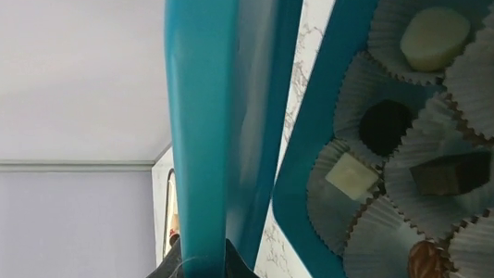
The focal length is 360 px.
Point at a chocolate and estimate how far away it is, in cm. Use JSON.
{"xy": [452, 174], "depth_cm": 17.3}
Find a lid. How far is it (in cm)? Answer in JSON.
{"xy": [232, 22], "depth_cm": 6.1}
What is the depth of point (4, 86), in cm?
52.0
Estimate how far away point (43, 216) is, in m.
0.998
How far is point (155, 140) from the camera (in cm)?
83.6
